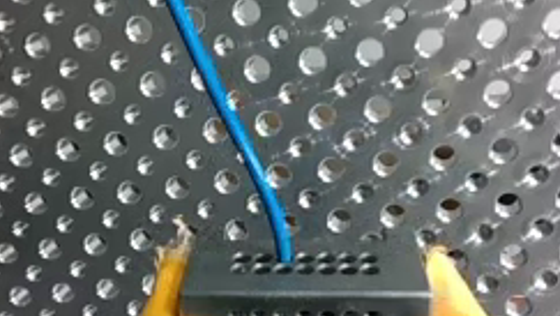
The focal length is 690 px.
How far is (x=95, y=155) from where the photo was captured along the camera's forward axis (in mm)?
268

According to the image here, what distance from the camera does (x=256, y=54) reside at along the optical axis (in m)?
0.244

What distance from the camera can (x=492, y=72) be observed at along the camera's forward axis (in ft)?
0.756

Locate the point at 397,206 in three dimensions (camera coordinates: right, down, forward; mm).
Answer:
(43, 18, 253)

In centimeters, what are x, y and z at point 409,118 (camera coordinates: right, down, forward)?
(4.5, -1.4, 24.0)

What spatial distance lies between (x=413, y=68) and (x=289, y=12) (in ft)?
0.152

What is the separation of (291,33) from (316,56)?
1.2 cm

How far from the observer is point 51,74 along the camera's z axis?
262 millimetres

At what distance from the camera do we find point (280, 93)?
0.247 metres

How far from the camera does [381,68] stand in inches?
9.34

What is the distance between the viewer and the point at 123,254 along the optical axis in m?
0.279

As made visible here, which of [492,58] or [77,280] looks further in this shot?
[77,280]

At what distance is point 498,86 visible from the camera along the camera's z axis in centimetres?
23.2

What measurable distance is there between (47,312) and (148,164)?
0.086 metres

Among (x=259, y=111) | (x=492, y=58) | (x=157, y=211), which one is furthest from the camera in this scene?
(x=157, y=211)

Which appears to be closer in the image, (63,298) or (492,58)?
(492,58)

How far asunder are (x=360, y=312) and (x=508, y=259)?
0.155 metres

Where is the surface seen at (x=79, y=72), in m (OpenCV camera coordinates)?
(-0.074, -0.031, 0.260)

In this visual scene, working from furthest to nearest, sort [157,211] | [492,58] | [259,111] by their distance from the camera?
[157,211], [259,111], [492,58]

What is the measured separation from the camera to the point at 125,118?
0.261m

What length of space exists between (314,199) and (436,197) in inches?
1.76

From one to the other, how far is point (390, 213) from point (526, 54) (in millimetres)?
72

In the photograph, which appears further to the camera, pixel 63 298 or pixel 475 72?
pixel 63 298
